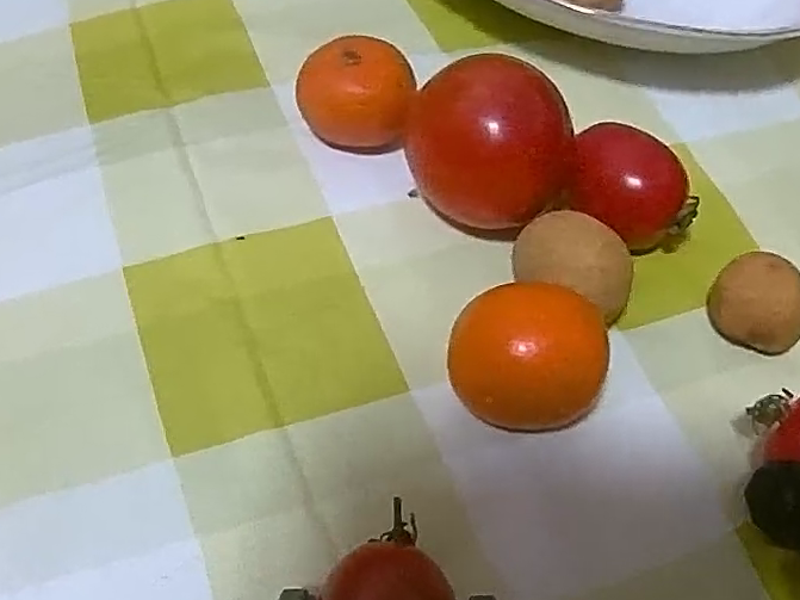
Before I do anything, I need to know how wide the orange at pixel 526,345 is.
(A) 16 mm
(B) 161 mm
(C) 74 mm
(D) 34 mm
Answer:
D
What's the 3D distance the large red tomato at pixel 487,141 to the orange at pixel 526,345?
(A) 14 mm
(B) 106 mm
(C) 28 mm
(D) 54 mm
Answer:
D
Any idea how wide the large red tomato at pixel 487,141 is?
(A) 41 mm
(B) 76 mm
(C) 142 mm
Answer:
A
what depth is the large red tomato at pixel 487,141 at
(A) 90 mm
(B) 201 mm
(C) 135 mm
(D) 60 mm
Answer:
B
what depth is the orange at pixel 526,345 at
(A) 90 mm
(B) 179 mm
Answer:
B
